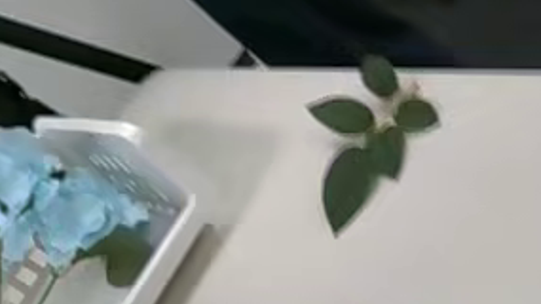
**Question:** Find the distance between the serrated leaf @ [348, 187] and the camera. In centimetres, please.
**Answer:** 58.0 centimetres.

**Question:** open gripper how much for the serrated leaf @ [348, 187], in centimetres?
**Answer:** 4.0 centimetres or so.

